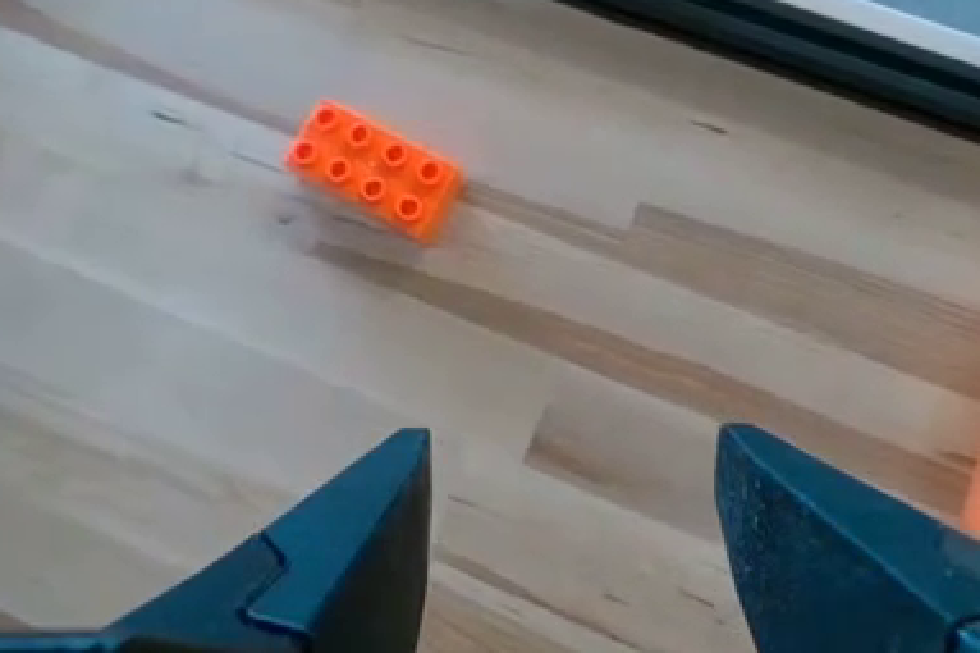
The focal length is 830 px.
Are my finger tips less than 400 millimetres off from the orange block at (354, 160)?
Yes
